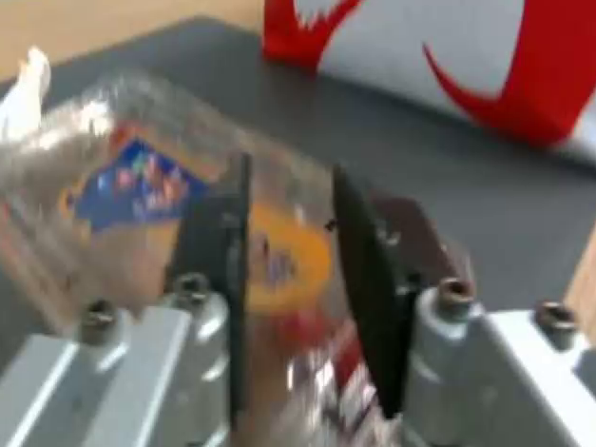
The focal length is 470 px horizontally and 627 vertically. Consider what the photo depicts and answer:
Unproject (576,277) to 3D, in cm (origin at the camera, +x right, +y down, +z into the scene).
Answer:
(13.8, 2.0, 24.3)

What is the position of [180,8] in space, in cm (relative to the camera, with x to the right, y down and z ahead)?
(-14.0, -19.2, 52.8)

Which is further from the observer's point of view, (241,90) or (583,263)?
(241,90)

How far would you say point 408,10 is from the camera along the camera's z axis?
0.30 meters

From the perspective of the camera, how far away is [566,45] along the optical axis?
10.54 inches

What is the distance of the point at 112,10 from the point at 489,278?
46.2 cm

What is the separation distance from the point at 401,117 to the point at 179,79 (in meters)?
0.18

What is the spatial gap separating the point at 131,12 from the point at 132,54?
11.7 cm

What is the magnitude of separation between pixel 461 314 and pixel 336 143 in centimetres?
23.9

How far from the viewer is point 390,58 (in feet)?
1.08

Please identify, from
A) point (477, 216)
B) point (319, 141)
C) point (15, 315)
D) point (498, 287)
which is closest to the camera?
point (15, 315)

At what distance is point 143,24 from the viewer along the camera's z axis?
1.583 feet

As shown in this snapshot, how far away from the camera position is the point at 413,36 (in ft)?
1.00

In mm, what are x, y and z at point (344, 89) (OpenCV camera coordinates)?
(38, -83, 383)

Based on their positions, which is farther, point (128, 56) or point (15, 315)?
point (128, 56)

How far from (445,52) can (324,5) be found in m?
0.10

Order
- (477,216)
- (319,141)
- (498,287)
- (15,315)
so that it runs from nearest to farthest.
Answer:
(15,315) → (498,287) → (477,216) → (319,141)

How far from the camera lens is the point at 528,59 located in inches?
10.86

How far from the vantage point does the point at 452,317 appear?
87mm

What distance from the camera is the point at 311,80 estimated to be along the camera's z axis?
394mm

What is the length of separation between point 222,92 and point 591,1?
0.799 ft

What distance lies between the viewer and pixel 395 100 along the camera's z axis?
37.2cm
